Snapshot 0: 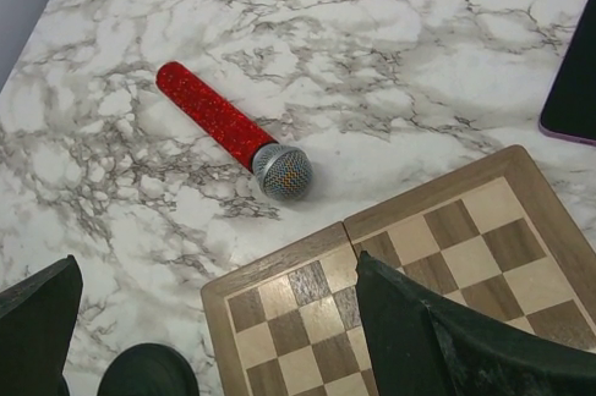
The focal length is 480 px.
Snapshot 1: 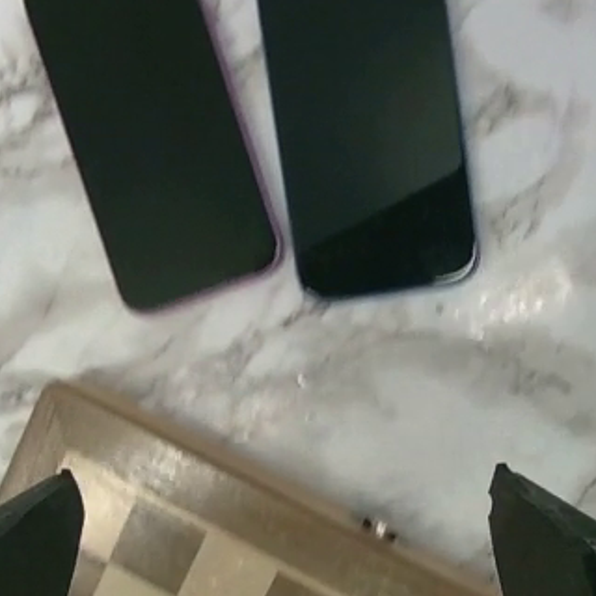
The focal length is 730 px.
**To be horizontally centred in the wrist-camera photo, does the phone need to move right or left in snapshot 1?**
right

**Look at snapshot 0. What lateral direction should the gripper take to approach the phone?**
right

